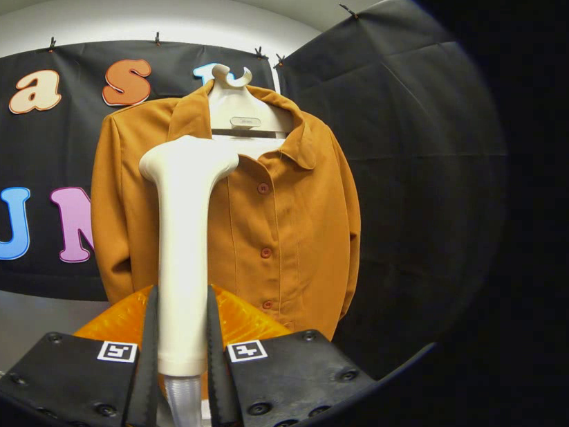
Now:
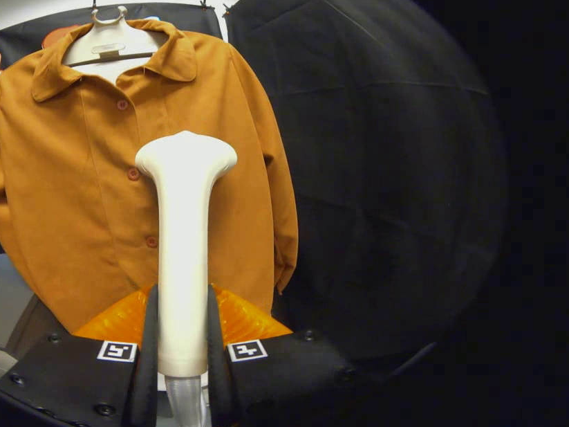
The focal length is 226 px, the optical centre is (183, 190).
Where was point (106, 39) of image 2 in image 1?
[236, 107]
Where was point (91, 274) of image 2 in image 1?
hidden
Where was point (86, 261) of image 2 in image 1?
hidden
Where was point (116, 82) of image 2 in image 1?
[260, 164]
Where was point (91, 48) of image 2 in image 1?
[229, 117]
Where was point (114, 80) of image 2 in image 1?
[257, 162]
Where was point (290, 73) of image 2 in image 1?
[344, 139]
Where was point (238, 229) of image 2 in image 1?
[325, 292]
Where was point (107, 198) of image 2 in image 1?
[243, 273]
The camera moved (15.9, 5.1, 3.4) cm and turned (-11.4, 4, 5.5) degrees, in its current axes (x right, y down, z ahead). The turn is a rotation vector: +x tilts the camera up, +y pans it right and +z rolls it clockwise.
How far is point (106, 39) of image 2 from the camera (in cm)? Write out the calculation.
In image 1: (236, 107)
Lens distortion: too large to triangulate
Depth by eye ≈ 25.5 cm
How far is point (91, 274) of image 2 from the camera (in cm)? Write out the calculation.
In image 1: hidden, so can't triangulate
Depth by eye ≈ 26.0 cm
